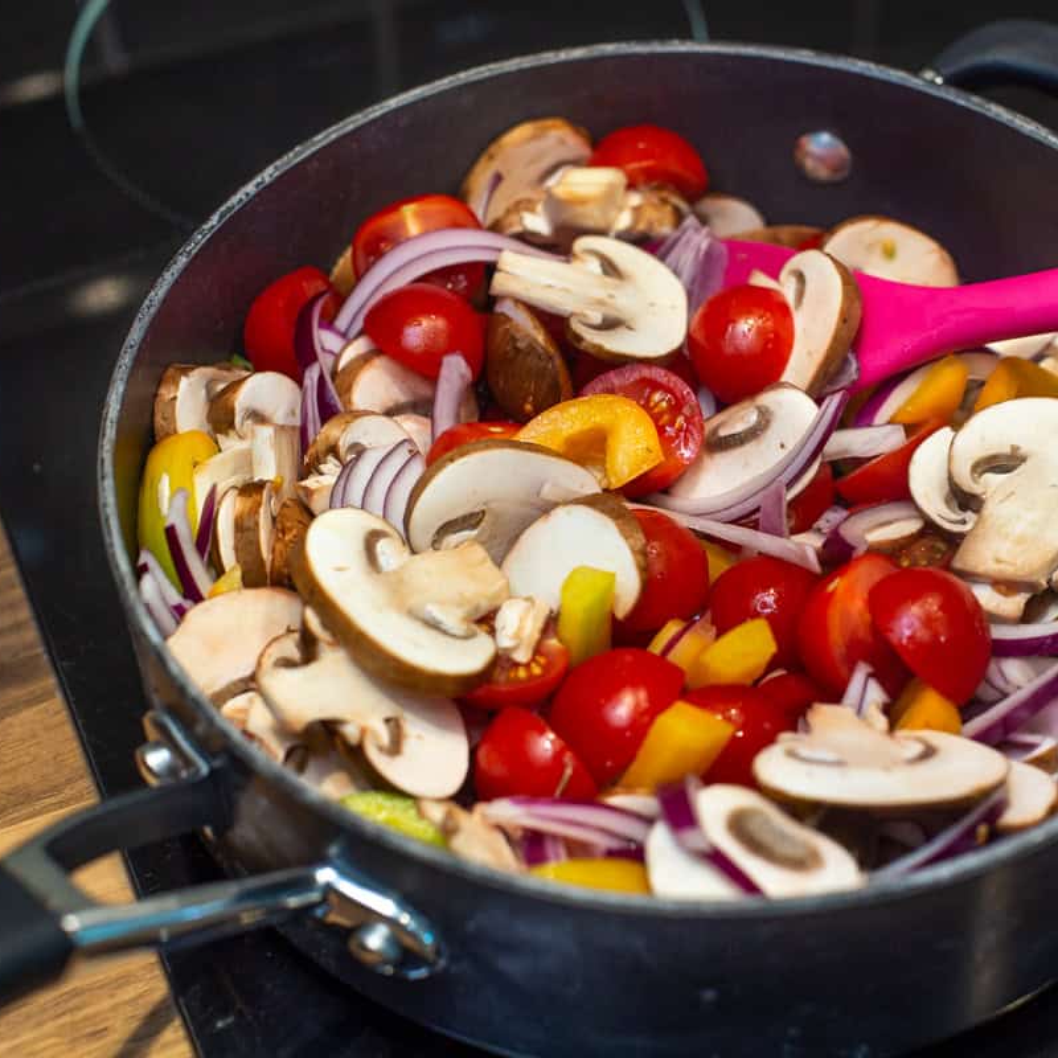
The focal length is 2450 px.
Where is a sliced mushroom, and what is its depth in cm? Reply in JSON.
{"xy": [877, 765], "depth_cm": 48.6}
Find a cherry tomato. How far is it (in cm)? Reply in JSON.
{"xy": [845, 627], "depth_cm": 52.5}
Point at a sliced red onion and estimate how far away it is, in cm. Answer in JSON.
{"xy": [765, 478], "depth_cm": 56.7}
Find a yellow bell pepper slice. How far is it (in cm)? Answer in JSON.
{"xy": [168, 483], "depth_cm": 55.4}
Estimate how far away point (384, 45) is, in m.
0.759
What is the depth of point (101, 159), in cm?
70.0
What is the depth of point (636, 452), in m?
0.554
